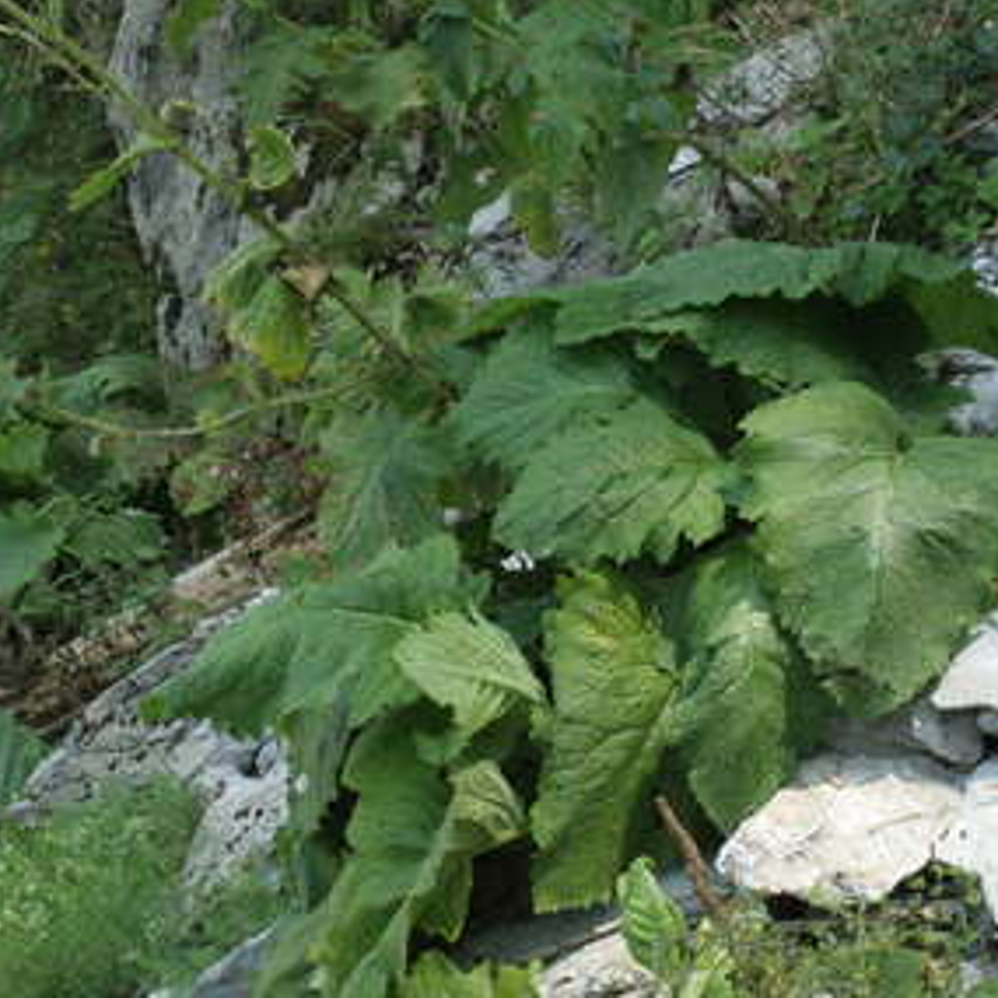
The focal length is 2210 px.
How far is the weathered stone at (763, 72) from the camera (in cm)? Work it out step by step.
Endpoints: (706, 121), (828, 35)
True size ≈ 33.3 cm
Size in the image = √((828 - 706)² + (121 - 35)²) = 149 px
Distance from the camera = focal length · true size / size in the image = 2210 · 33.3 / 149 = 493.9 cm
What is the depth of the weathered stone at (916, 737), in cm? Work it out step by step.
Endpoints: (835, 722), (985, 744)
True size ≈ 21.6 cm
Size in the image = √((985 - 835)² + (744 - 722)²) = 152 px
Distance from the camera = focal length · true size / size in the image = 2210 · 21.6 / 152 = 314.1 cm
